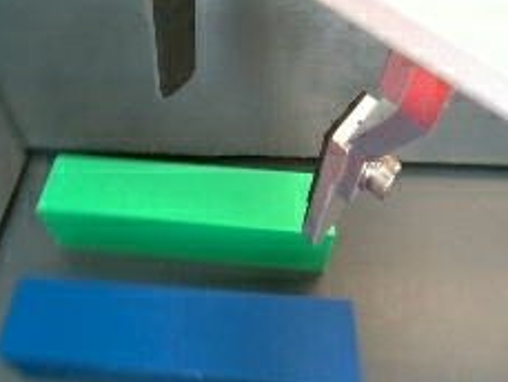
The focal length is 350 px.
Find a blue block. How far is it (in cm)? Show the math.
Position in the image: (234, 345)
Opposite edges: (4, 326), (358, 356)
Size in pixels = √((358 − 4)² + (356 − 326)²) = 355 px
Actual size ≈ 19.8 cm
Depth = focal length × actual size ÷ size in pixels = 350 × 19.8 ÷ 355 = 19.5 cm
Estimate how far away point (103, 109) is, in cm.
29.3
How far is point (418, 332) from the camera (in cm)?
22.3
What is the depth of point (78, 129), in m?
0.297
